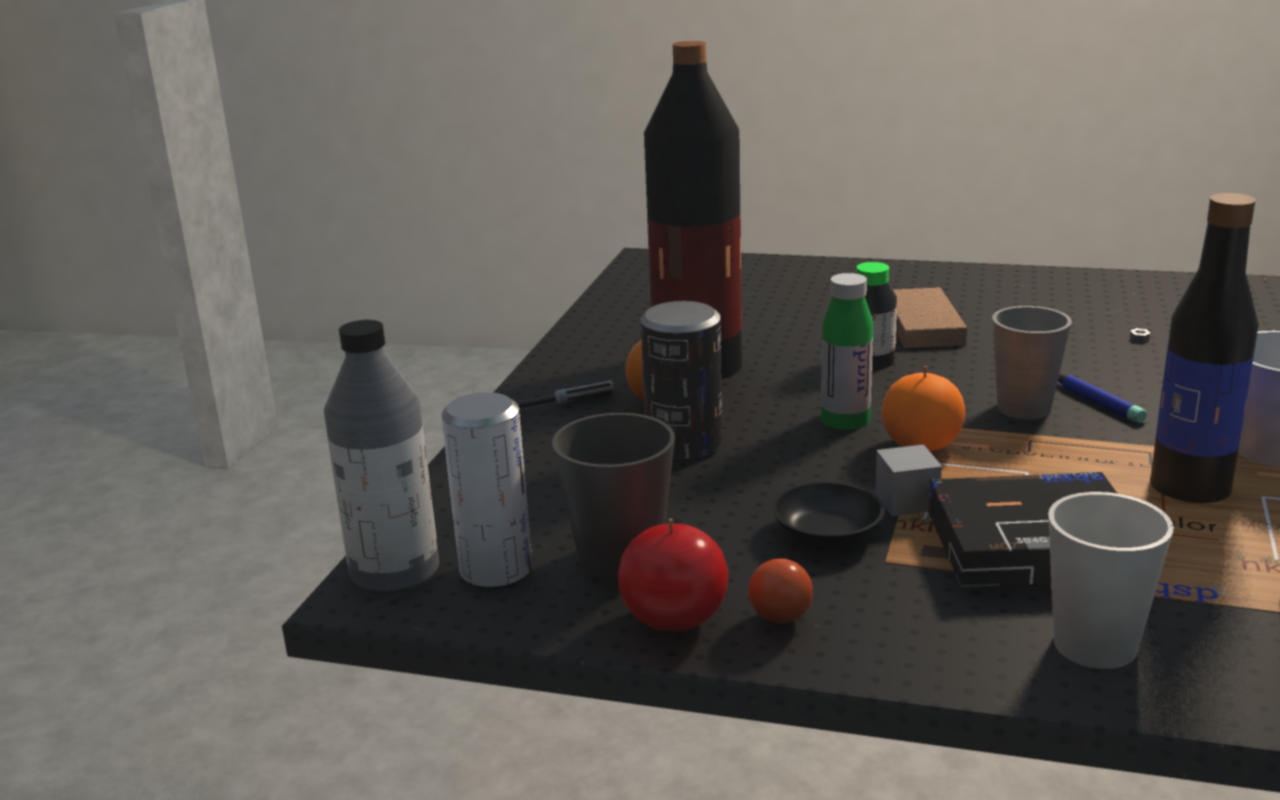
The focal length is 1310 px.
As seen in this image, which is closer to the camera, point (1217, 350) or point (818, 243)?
point (1217, 350)

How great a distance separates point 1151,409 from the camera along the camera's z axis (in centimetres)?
115.6

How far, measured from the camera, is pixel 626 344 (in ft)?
4.430

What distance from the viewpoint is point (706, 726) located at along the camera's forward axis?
2.157 meters

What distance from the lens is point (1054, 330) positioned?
3.633 ft

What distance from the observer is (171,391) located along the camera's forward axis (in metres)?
3.547

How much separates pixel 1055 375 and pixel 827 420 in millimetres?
200

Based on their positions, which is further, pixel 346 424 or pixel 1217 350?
pixel 1217 350

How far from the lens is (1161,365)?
1.243 metres

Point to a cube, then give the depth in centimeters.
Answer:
[905,478], 99.0 centimeters

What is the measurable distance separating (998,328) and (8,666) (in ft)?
6.626

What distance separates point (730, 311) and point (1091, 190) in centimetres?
228.4

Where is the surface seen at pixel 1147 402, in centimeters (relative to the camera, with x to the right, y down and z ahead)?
(45.5, 0.2, 117.0)

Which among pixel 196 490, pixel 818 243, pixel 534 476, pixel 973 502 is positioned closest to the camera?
pixel 973 502

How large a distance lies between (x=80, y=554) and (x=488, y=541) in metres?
2.153

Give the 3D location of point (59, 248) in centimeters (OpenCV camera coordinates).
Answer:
(-172.8, -45.1, 388.7)

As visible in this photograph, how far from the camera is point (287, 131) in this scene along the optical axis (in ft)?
11.769

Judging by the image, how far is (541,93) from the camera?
3402 mm
